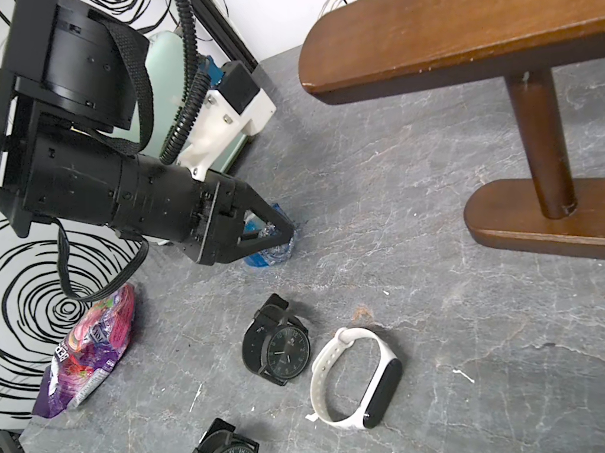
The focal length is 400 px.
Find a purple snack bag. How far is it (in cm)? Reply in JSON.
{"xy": [95, 345], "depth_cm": 48.0}
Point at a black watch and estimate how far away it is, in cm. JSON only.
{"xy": [276, 339], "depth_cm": 30.3}
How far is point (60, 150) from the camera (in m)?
0.245
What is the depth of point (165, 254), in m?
0.569
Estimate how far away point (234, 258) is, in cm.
33.7
